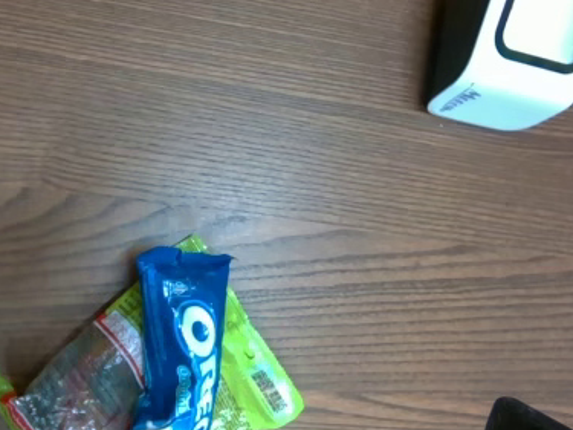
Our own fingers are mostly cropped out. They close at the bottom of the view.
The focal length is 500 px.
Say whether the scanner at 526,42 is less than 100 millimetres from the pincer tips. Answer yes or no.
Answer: No
